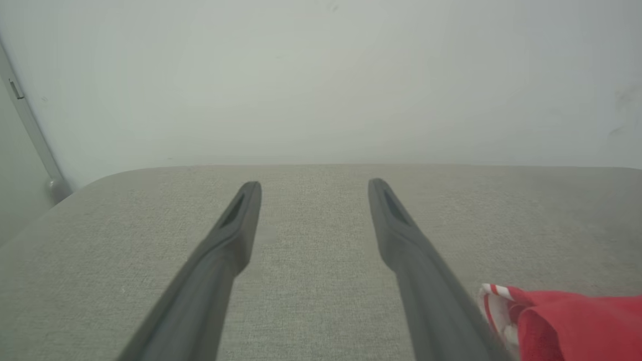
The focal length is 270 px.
Operator: Ranking pixel (37, 121) and pixel (534, 328) by distance from the camera, which comes out farther?
Robot: pixel (37, 121)
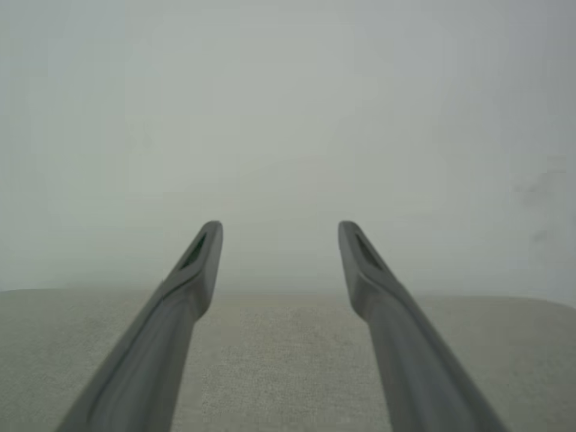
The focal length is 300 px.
Operator: Ranking pixel (539, 315) and pixel (253, 282) by distance from the camera, which comes out farther?
Robot: pixel (253, 282)
